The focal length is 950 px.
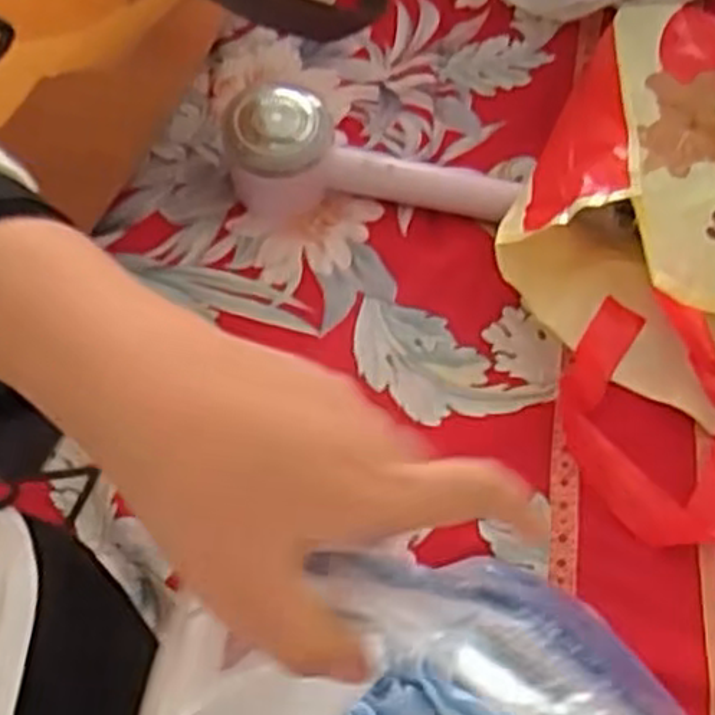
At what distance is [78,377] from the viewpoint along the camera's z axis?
0.293 m

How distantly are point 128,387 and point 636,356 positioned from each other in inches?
16.34

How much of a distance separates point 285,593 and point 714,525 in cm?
34.9

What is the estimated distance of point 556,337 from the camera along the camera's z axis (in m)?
0.623

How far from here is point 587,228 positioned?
67.6cm

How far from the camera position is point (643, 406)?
23.90 inches

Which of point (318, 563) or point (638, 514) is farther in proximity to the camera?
point (638, 514)

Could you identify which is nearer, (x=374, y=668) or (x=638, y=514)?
(x=374, y=668)

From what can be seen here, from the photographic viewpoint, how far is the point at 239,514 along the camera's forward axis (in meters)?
0.292

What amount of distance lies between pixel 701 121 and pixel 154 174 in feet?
1.312

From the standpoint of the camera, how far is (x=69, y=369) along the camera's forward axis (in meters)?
0.294

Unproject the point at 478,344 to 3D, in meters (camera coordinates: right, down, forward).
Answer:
(0.083, -0.009, 0.644)

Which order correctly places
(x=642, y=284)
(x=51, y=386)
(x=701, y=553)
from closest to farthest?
1. (x=51, y=386)
2. (x=701, y=553)
3. (x=642, y=284)

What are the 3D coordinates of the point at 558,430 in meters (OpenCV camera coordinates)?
(0.131, 0.047, 0.610)

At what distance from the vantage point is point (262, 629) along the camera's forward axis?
30.3 centimetres

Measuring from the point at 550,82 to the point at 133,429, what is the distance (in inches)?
22.24

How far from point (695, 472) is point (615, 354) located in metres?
0.094

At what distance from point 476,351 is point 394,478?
1.095 feet

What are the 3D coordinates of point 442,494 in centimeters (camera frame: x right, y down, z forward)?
(2.9, 4.6, 32.2)

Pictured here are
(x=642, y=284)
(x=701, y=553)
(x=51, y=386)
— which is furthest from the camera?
(x=642, y=284)

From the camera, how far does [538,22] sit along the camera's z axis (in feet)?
2.516

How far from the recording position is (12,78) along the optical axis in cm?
50.8

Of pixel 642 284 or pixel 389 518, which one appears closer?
pixel 389 518
